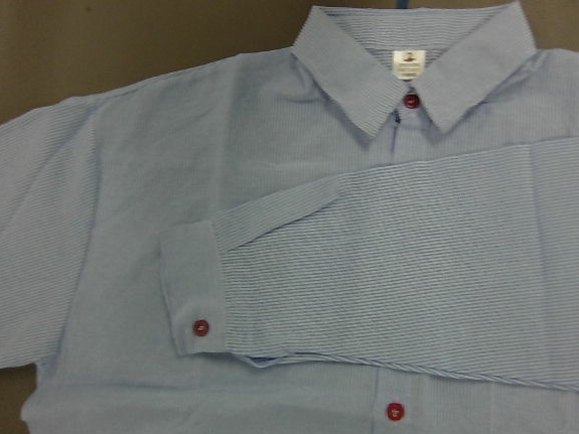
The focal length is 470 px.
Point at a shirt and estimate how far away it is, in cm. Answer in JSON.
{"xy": [297, 264], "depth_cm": 36.4}
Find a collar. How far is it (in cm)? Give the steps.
Location: (487, 42)
Edge pixels: (310, 72), (519, 66)
Apparent size = √((519 - 310)² + (72 - 66)²) = 209 px
Real size ≈ 16.4 cm
Depth = focal length · real size / apparent size = 470 · 16.4 / 209 = 36.9 cm
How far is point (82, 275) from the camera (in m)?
0.381
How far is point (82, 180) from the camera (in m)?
0.391
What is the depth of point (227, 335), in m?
0.359
